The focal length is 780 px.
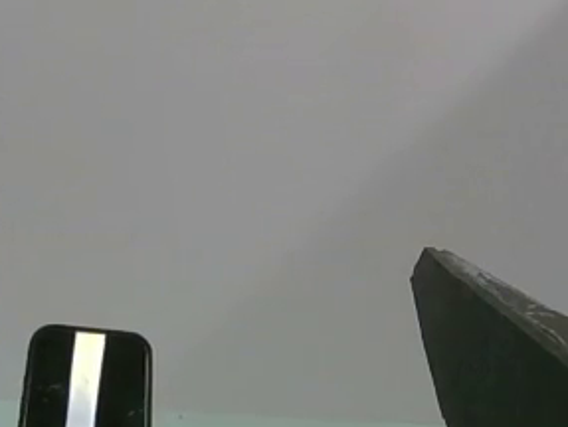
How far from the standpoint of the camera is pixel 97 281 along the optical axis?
719mm

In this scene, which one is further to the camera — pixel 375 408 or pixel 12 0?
pixel 375 408

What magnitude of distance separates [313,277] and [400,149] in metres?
0.155

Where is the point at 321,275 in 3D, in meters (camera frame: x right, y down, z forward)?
(0.036, 0.061, 0.793)

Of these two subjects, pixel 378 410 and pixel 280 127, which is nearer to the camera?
pixel 280 127

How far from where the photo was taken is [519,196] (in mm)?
846

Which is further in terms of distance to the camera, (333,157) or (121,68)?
(333,157)

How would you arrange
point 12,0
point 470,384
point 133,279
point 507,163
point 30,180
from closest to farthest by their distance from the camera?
1. point 470,384
2. point 12,0
3. point 30,180
4. point 133,279
5. point 507,163

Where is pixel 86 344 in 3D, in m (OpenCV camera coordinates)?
(-0.119, 0.078, 0.459)

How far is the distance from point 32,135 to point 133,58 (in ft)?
0.373

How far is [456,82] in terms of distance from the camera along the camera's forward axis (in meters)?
0.788

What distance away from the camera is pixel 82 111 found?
0.675 m

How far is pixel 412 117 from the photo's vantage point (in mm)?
783

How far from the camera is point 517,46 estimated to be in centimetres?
80.1

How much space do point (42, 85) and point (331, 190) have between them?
0.296 m

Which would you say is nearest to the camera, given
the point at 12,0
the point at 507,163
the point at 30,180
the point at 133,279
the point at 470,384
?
the point at 470,384

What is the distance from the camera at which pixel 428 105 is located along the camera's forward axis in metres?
0.785

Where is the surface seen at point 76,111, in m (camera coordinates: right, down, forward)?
(-0.186, -0.091, 0.673)

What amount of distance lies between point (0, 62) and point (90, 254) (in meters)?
0.193

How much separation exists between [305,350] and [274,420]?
0.079 metres

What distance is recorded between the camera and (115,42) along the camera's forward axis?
0.670m

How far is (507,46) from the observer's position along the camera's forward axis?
798 millimetres

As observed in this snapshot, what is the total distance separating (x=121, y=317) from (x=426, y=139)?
34.9 cm
